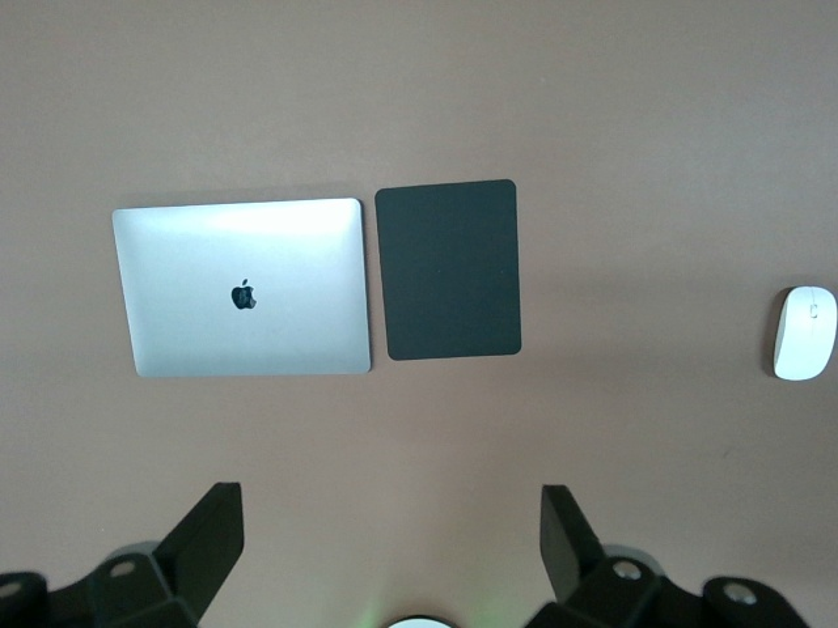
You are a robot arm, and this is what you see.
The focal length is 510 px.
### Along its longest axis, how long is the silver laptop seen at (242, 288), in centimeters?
I'd put the silver laptop seen at (242, 288) at 30.4 centimeters.

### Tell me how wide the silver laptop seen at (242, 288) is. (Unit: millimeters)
Approximately 210 millimeters.

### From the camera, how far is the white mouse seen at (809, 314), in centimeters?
Its depth is about 57.5 centimeters.

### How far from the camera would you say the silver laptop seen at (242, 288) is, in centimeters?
Maybe 61.8 centimeters.

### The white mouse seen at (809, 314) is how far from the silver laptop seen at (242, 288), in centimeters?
Approximately 66.4 centimeters.

